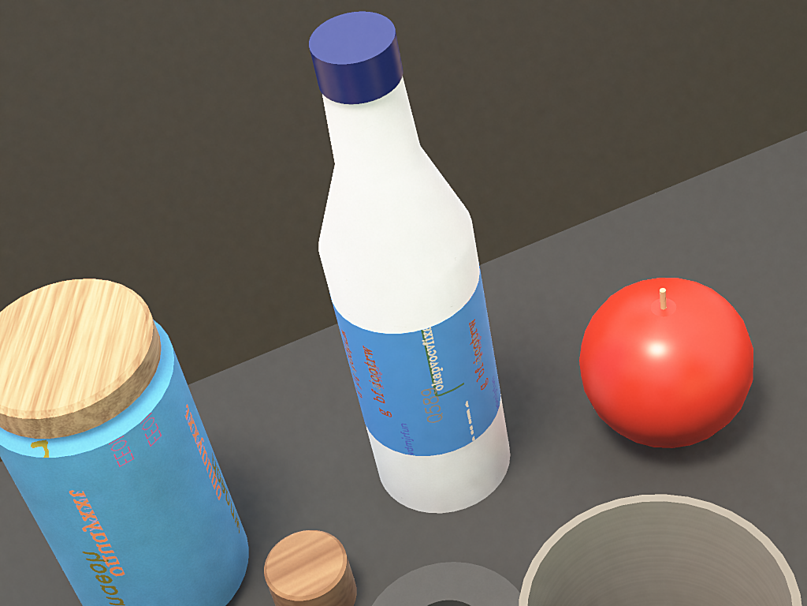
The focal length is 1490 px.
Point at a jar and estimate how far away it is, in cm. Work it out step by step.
Location: (114, 450)
Edge pixels: (19, 490), (200, 420)
Span in the image = √((200 - 19)² + (490 - 420)²) = 194 px
Actual span ≈ 7.2 cm
Distance = focal length · actual span / span in the image = 1490 · 7.2 / 194 = 55.3 cm
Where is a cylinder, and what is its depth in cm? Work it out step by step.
Location: (310, 571)
Edge pixels: (264, 568), (350, 568)
Span in the image = 350 - 264 = 86 px
Actual span ≈ 3.6 cm
Distance = focal length · actual span / span in the image = 1490 · 3.6 / 86 = 62.4 cm
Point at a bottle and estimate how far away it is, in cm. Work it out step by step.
Location: (405, 282)
Edge pixels: (325, 275), (476, 249)
Span in the image = √((476 - 325)² + (275 - 249)²) = 153 px
Actual span ≈ 5.8 cm
Distance = focal length · actual span / span in the image = 1490 · 5.8 / 153 = 56.5 cm
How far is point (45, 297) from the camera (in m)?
0.56
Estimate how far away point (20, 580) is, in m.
0.66
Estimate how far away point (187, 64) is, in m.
1.04
